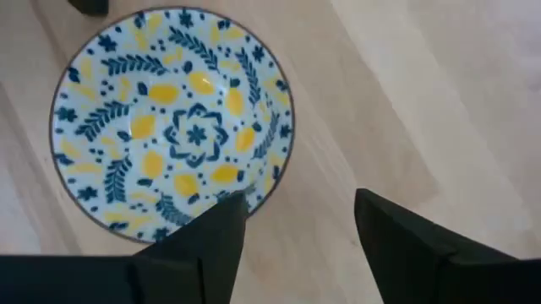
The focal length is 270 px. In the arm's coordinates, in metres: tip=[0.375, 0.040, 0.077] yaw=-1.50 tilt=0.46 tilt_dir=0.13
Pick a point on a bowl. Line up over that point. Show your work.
Bowl: pixel (172, 131)
Where the gripper would land: (290, 191)
Offset right in the image ≈ -0.076 m
Offset up in the image ≈ 0.039 m
Image right, in the arm's axes = (cos(yaw), sin(yaw)) = (cos(-1.50), sin(-1.50)) = (0.071, -0.997)
Image up, in the arm's axes = (-sin(yaw), cos(yaw)) = (0.997, 0.071)
Move = offset right * image right + offset up * image up = -0.076 * (0.071, -0.997) + 0.039 * (0.997, 0.071) = (0.033, 0.079) m
New position = tip + move = (0.375, 0.040) + (0.033, 0.079) = (0.408, 0.119) m
Distance to move = sqrt(0.033^2 + 0.079^2) = 0.086 m
Lined up already (within 0.02 m)? 0.086 >= 0.02, so no
